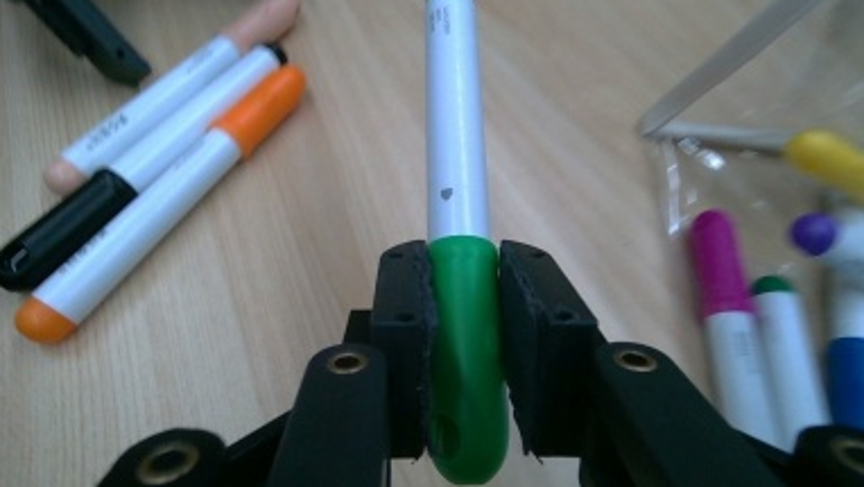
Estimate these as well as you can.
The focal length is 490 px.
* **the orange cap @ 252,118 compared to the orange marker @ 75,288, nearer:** orange marker
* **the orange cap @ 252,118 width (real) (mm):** 16
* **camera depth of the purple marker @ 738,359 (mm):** 166
